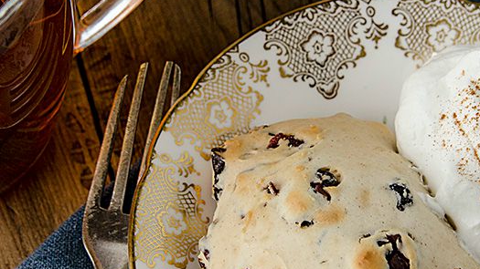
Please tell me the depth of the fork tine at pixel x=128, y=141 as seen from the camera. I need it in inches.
16.9 inches or so.
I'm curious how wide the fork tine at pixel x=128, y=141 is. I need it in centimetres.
roughly 0.3 centimetres
